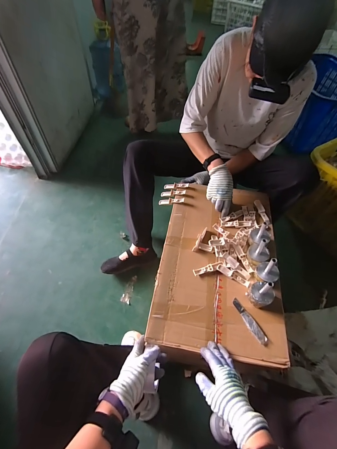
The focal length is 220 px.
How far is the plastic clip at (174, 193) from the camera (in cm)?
87.9
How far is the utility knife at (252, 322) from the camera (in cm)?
58.9
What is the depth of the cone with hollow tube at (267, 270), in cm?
62.2
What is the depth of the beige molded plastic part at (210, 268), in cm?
67.5
